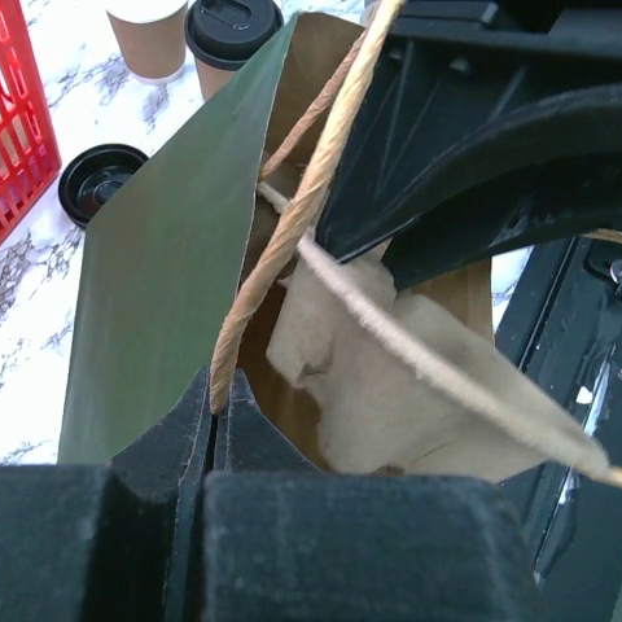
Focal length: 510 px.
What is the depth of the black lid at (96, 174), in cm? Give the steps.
True size ≈ 8.2 cm
Edges: (64, 209), (123, 145)
Size in the image = √((123 − 64)² + (209 − 145)²) = 87 px
Distance from the camera = focal length × true size / size in the image = 510 × 8.2 / 87 = 48.1 cm
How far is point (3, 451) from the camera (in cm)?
41.1
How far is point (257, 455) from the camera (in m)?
0.084
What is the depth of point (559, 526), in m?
0.402
